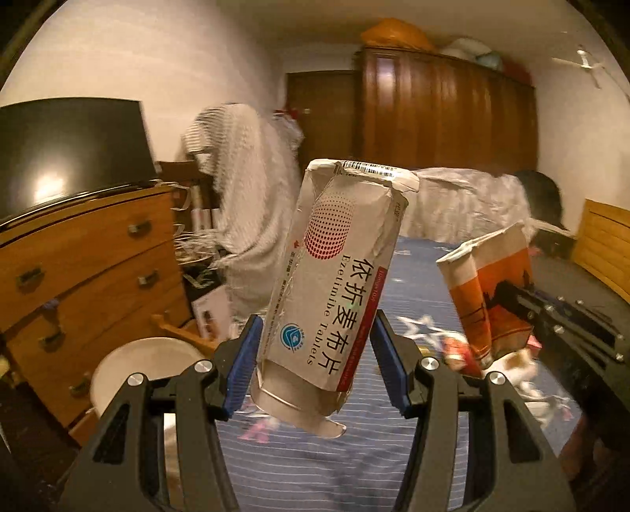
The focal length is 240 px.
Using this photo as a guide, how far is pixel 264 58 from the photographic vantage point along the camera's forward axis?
1.824 metres

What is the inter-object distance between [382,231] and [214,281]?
105.2 cm

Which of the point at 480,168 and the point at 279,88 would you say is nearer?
the point at 480,168

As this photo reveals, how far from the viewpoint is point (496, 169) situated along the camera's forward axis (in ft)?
5.641

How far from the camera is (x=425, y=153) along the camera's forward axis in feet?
6.087

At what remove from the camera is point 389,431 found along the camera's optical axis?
27.8 centimetres

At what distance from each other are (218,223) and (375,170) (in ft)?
4.060

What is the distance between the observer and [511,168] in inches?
65.80

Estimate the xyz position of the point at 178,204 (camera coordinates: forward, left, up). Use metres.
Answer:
(1.113, 0.748, 0.310)

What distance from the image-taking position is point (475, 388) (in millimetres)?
63

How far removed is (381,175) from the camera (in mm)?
103

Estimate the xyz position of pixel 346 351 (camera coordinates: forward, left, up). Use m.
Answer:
(0.098, -0.012, -0.038)

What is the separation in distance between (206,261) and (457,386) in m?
1.085

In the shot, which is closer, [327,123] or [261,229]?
[261,229]

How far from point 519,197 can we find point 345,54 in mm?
2338

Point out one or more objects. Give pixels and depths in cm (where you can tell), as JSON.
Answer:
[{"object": "white bin", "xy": [145, 366], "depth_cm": 35.8}, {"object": "crumpled white tablet box", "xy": [335, 267], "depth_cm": 10.3}, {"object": "wooden dresser", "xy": [91, 252]}]

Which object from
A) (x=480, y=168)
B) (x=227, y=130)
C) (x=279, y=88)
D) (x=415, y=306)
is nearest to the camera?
(x=415, y=306)

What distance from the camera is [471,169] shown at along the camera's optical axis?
1.708 metres
